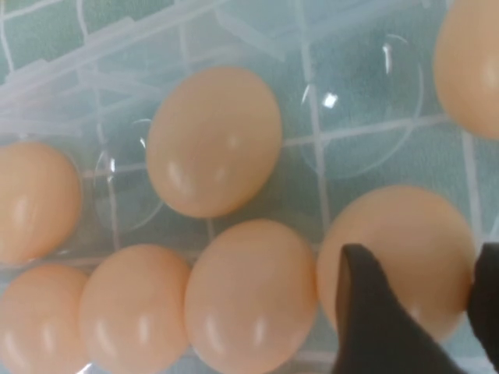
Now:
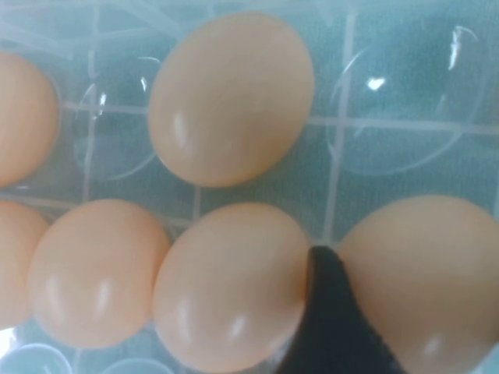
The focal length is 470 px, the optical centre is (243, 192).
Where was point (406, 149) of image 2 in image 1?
[380, 148]
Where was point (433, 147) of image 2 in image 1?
[402, 141]
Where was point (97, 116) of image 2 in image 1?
[111, 178]
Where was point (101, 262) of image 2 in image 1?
[136, 302]
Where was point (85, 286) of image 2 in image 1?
[126, 325]
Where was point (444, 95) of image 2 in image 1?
[400, 94]
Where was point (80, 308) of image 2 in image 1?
[126, 344]
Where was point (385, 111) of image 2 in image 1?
[353, 118]
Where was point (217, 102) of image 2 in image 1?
[203, 145]
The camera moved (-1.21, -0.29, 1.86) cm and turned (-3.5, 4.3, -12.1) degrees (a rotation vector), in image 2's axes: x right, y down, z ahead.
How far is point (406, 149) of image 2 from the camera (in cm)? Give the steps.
In image 1: (380, 148)
Lens distortion: small
With the camera's turn undone = (380, 148) rotated by (3.5, -4.3, 12.1) degrees = (352, 146)
Parallax in x = 352 - 406 = -54 px
Pixels from centre = 352 - 243 = 109 px
Depth = (focal length * move right - pixels from centre * move ahead) / parallax = (470 * (-1.21) - 109 * 1.86) / (-54) = (-568.7 - 202.74) / (-54) = -771.44 / (-54) = 14.3 cm
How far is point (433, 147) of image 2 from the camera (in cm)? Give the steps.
In image 1: (402, 141)
Lens distortion: small
With the camera's turn undone = (402, 141) rotated by (3.5, -4.3, 12.1) degrees = (375, 144)
Parallax in x = 375 - 433 = -58 px
Pixels from centre = 375 - 243 = 132 px
Depth = (focal length * move right - pixels from centre * move ahead) / parallax = (470 * (-1.21) - 132 * 1.86) / (-58) = (-568.7 - 245.52) / (-58) = -814.22 / (-58) = 14.0 cm
